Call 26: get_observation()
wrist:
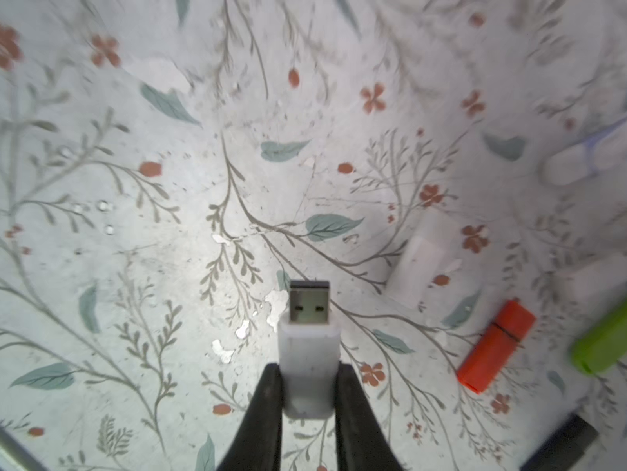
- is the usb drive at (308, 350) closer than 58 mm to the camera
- No.
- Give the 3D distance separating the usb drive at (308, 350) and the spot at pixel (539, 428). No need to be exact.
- My estimate is 196 mm.
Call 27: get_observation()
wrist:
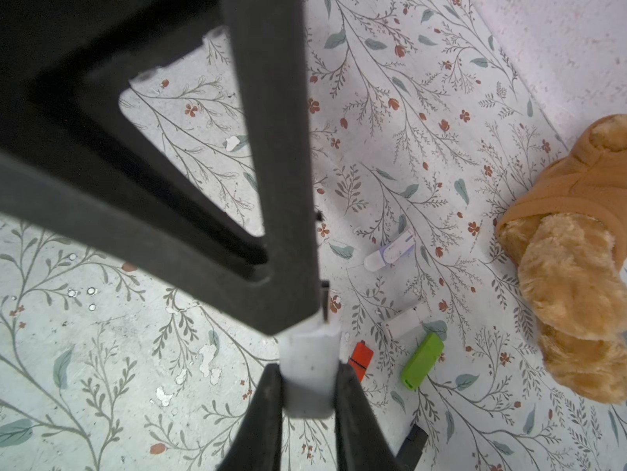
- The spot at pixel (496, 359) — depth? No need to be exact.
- Approximately 305 mm.
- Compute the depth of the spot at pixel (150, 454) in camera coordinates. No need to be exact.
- Roughly 200 mm from the viewpoint.
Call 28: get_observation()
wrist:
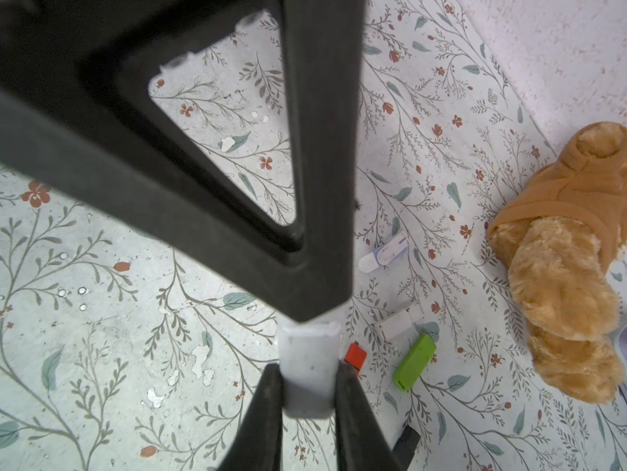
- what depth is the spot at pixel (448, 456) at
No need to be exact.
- It's 275 mm away.
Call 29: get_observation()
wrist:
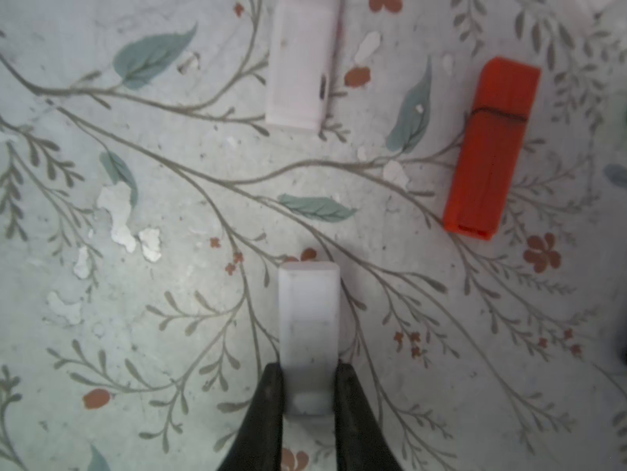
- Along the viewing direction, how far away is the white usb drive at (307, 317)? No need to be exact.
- Roughly 88 mm.
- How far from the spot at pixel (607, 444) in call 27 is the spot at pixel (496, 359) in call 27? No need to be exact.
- They're about 187 mm apart.
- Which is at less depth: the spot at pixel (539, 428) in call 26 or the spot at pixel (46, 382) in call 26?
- The closer one is the spot at pixel (46, 382) in call 26.
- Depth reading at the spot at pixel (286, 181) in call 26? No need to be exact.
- The spot at pixel (286, 181) in call 26 sits about 139 mm away.
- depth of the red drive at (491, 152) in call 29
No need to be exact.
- About 87 mm.
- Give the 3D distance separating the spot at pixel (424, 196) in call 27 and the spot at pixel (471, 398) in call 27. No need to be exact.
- The distance is about 212 mm.
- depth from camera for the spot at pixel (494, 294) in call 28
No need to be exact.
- I'd estimate 329 mm.
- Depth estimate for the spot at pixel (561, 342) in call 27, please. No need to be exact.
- Around 258 mm.
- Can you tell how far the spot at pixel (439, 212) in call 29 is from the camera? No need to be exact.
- Looks like 97 mm.
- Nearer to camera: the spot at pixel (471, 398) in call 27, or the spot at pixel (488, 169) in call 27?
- The spot at pixel (471, 398) in call 27, it seems.
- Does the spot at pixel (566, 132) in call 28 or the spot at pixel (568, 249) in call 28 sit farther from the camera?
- The spot at pixel (566, 132) in call 28 is deeper.
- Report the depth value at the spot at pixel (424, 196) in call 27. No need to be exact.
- Depth: 312 mm.
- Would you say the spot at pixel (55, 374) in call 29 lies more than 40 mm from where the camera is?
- Yes.
